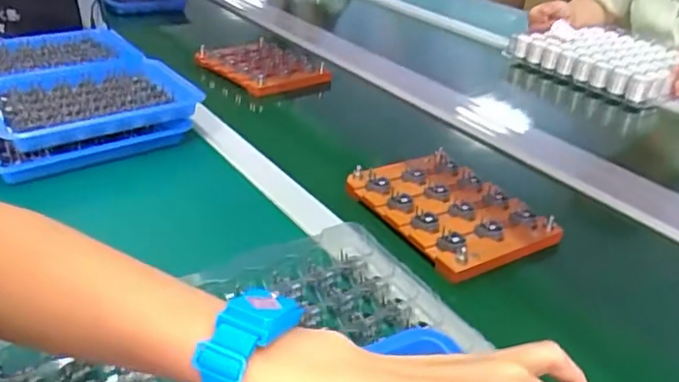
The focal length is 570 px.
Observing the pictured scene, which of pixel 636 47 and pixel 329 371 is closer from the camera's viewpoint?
pixel 329 371

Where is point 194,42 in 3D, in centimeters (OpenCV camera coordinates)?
(-31.3, -32.3, 125.7)

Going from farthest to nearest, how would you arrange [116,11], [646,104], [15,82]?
[116,11], [646,104], [15,82]

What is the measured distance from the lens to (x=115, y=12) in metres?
1.155

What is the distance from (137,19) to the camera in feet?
4.009

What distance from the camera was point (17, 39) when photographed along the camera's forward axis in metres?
0.793

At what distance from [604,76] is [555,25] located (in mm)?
170

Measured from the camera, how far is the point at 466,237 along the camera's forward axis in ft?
1.785

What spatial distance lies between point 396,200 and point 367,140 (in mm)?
353

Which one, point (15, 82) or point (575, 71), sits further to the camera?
point (575, 71)

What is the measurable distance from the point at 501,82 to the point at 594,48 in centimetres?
17.1

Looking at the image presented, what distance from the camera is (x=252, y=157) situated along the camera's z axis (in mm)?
686

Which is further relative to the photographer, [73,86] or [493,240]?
[73,86]

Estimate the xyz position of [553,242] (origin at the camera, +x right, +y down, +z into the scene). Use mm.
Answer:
(212, 51, 562)

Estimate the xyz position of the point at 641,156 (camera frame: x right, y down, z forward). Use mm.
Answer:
(654, -75, 1225)

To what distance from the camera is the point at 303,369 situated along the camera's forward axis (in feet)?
0.844

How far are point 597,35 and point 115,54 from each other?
849mm

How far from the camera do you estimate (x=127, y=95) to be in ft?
2.258

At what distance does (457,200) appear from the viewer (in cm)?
59.7

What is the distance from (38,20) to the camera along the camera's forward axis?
36.44 inches

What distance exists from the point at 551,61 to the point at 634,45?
0.665ft

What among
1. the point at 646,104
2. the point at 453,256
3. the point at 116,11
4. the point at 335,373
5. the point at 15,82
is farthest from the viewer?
the point at 116,11

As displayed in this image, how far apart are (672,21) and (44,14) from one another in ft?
3.709
